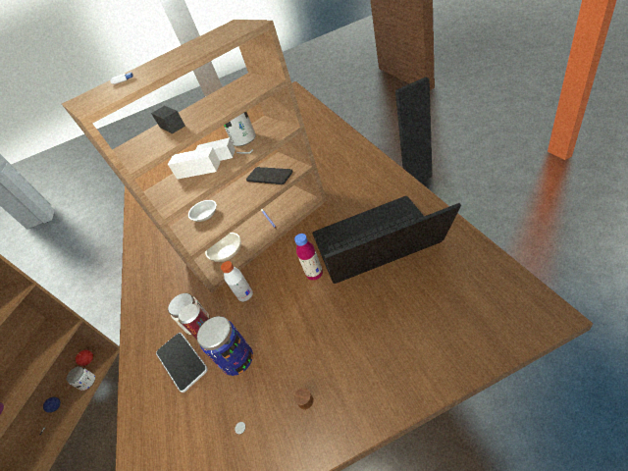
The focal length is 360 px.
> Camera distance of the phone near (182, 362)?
34.9 inches
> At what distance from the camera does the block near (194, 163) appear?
36.7 inches
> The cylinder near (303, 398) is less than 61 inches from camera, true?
yes
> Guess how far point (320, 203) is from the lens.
46.7 inches
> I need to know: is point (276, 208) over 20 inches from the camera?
yes
